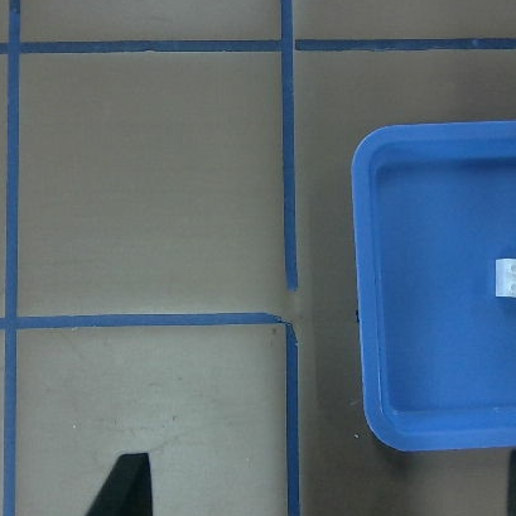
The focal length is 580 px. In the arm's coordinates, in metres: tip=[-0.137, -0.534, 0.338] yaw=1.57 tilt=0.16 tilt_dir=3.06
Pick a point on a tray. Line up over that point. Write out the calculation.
Tray: pixel (469, 369)
Spot straight below the gripper: (297, 336)
Offset right in the picture ~ 0.148 m
Offset up in the picture ~ -0.030 m
Picture right, in the arm's axes = (cos(yaw), sin(yaw)) = (cos(1.57), sin(1.57)) = (0.001, 1.000)
Picture up, in the arm's axes = (-sin(yaw), cos(yaw)) = (-1.000, 0.001)
Move = offset right * picture right + offset up * picture up = 0.148 * (0.001, 1.000) + (-0.030) * (-1.000, 0.001) = (0.030, 0.148) m
Target = tip + move = (-0.137, -0.534) + (0.030, 0.148) = (-0.107, -0.386) m
Distance to move = sqrt(0.030**2 + 0.148**2) = 0.151 m
Lined up to begin with (within 0.02 m)? 0.151 >= 0.02, so no
